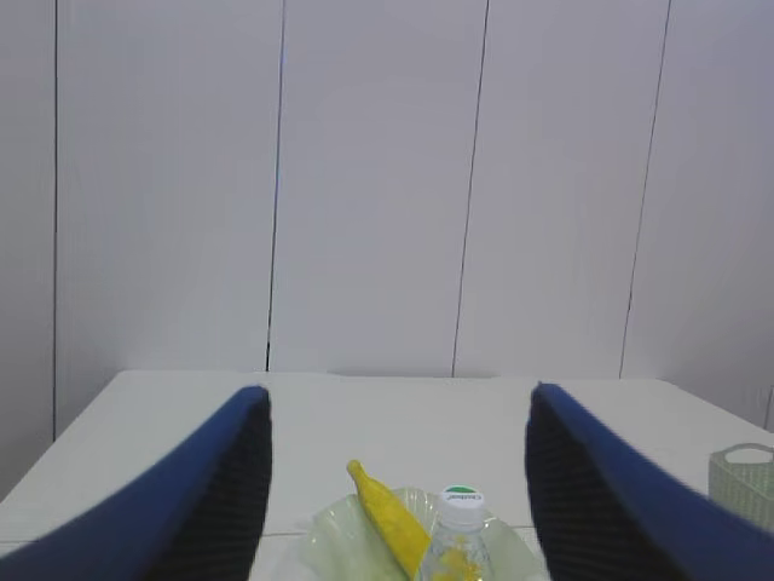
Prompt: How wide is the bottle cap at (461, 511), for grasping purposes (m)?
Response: 0.029 metres or so.

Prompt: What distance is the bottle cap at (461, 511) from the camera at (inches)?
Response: 15.3 inches.

